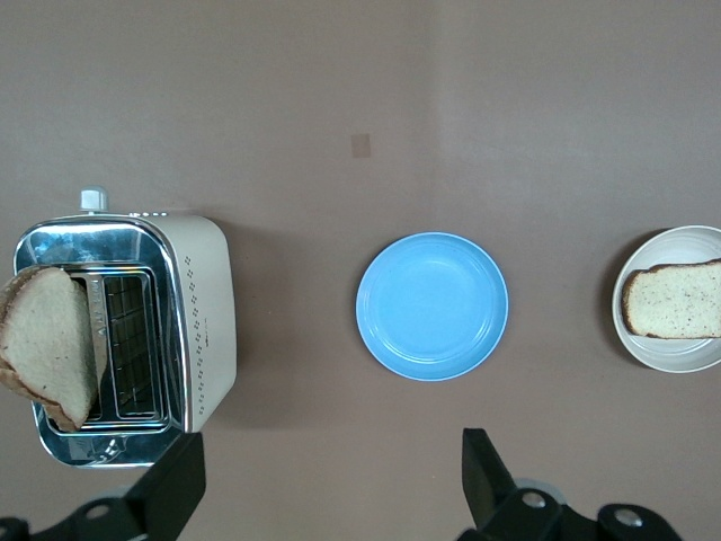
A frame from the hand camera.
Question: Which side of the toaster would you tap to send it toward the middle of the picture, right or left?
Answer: left

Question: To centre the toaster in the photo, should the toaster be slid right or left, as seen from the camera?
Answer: right

